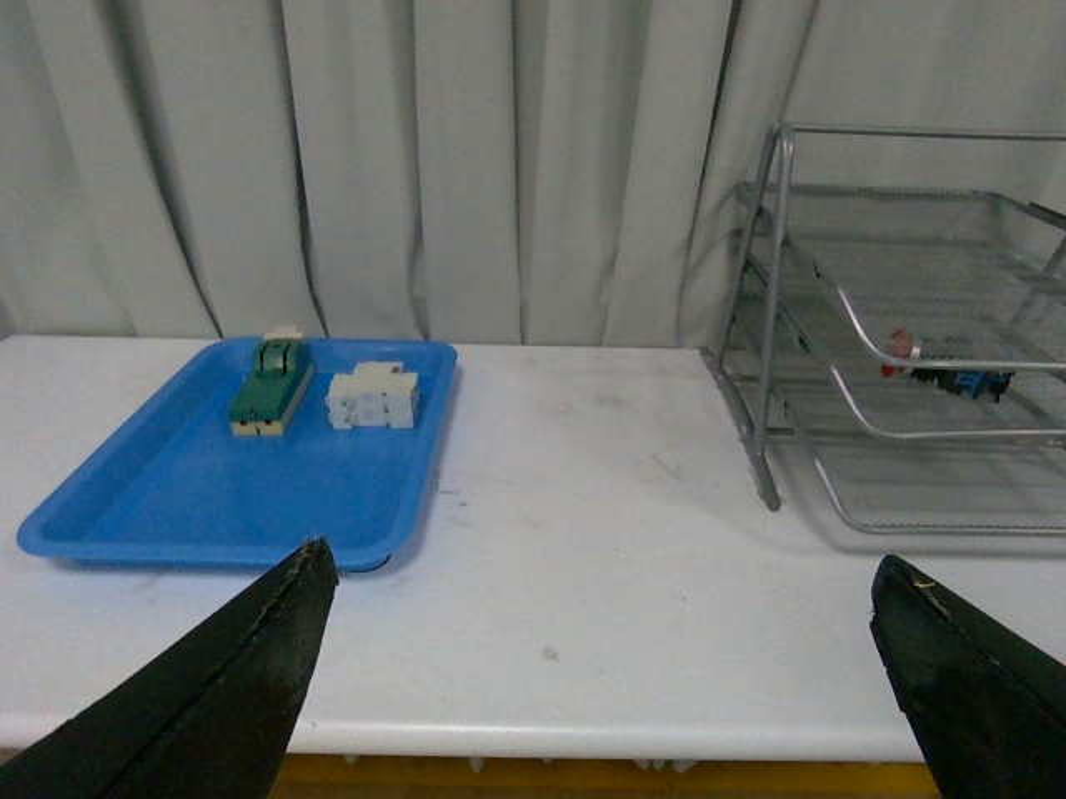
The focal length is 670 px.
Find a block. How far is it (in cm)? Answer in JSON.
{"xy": [273, 385], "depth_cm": 61.1}
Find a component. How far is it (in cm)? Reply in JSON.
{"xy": [372, 400], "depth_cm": 58.7}
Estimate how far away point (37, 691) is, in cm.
38.1
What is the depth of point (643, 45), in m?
0.57
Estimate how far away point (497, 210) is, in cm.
65.4
